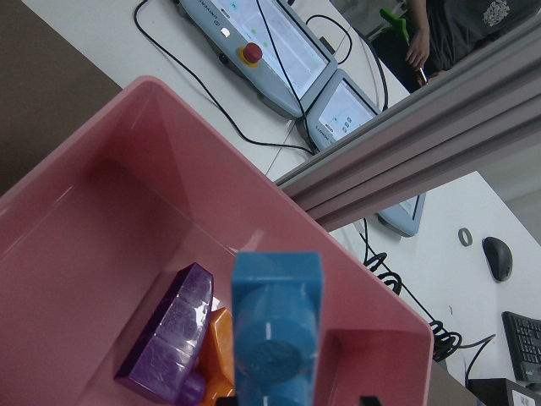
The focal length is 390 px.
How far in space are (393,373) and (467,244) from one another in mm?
653

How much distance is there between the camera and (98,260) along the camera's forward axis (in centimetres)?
29.7

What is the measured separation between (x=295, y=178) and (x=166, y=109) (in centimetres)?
11.8

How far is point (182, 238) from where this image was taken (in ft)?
1.136

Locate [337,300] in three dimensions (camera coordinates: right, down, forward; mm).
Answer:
(63, 90, 370)

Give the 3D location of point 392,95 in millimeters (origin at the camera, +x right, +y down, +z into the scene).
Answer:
(293, -265, 946)

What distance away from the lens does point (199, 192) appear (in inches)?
12.94

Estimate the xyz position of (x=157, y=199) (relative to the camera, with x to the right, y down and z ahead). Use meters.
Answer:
(-0.099, -0.005, 0.345)

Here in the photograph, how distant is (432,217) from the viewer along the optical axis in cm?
85.3

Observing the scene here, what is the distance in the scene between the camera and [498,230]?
1.042 meters

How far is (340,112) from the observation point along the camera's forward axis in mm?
725

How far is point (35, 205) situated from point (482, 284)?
2.991ft

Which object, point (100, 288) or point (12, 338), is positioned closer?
point (12, 338)

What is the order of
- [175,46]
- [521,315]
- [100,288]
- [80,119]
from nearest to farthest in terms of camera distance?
[100,288], [80,119], [175,46], [521,315]

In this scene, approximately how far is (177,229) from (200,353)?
0.105 metres

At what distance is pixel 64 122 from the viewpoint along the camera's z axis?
0.321m

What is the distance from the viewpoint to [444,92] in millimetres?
232

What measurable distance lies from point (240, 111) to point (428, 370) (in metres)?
0.437

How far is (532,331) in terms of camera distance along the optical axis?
2.991ft

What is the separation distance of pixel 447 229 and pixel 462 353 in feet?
0.863

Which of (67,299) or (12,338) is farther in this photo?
(67,299)

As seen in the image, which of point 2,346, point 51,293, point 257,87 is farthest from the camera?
point 257,87

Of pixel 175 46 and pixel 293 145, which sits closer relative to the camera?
pixel 175 46
